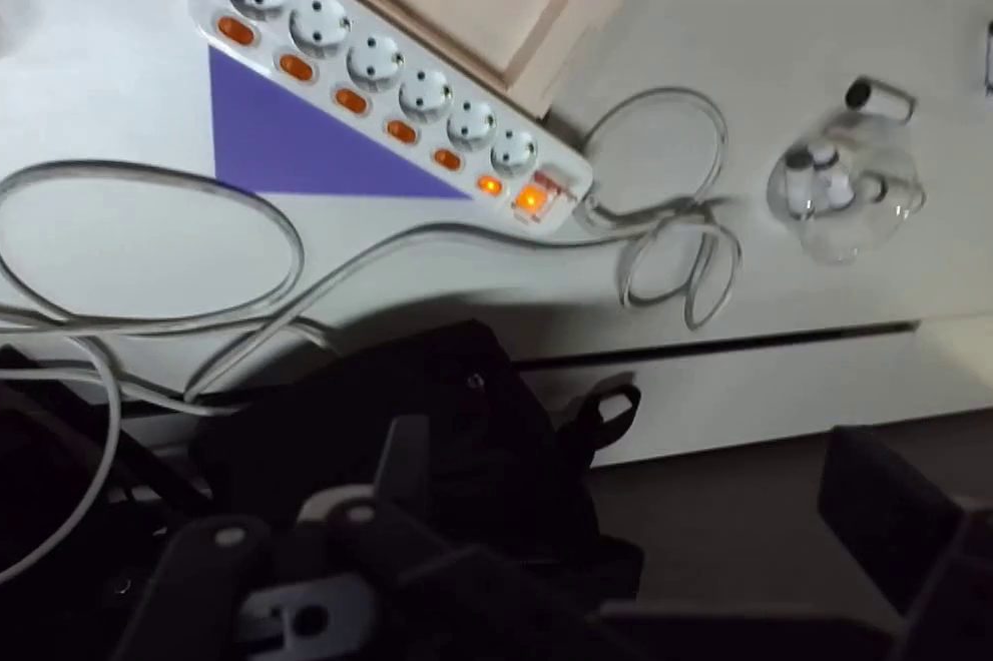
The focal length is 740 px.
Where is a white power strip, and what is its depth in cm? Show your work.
Location: (321, 46)
Opposite edges: (366, 134), (420, 44)
Size in the image = sqrt((420 - 366)**2 + (134 - 44)**2) = 105 px
True size ~ 7.2 cm
Depth = focal length * true size / size in the image = 740 * 7.2 / 105 = 50.7 cm
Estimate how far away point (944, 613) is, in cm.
8.8
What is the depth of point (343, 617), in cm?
11.5
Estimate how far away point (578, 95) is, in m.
0.600
